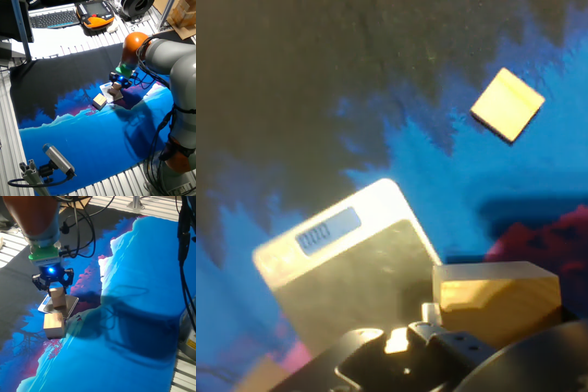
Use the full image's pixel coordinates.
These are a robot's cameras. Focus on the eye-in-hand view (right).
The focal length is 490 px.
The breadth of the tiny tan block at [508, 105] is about 3.1 cm.
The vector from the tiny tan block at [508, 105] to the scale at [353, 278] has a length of 14.2 cm.
